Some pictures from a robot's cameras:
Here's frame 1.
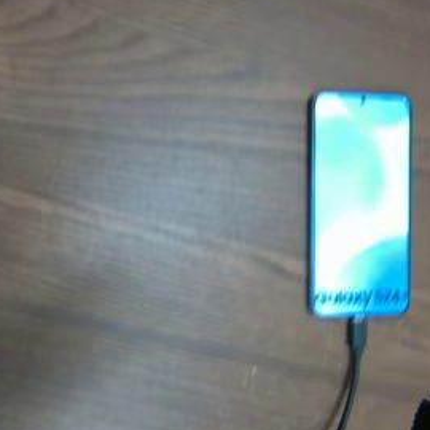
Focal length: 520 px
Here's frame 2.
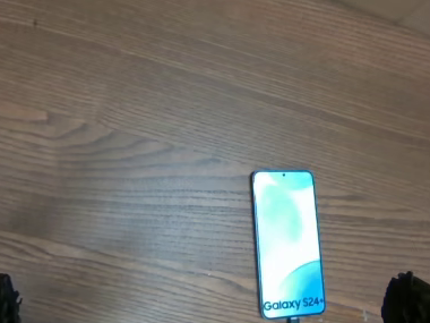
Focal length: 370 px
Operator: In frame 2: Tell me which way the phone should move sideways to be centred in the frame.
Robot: left
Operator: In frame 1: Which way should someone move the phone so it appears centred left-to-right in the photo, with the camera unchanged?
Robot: left
